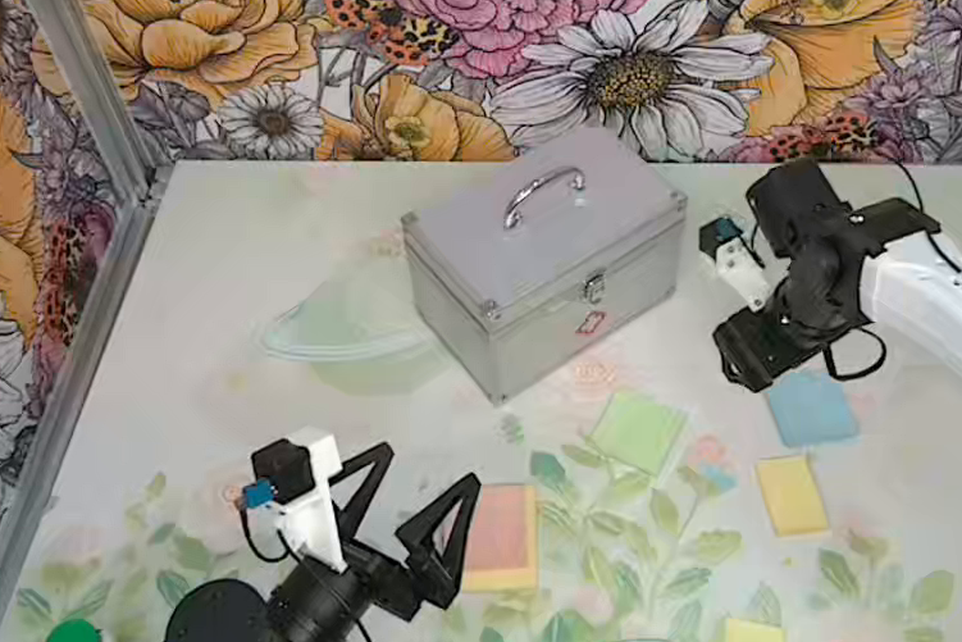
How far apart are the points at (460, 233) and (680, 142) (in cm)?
39.9
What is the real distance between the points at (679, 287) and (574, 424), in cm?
20.7
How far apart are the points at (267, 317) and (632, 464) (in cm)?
44.4
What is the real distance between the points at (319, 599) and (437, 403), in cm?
39.6
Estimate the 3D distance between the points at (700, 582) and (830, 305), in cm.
31.5
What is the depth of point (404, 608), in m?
0.656
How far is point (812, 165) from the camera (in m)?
0.776
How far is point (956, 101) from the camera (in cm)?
121.0
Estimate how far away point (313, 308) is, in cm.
111.0
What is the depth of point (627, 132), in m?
1.247
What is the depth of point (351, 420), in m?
1.019
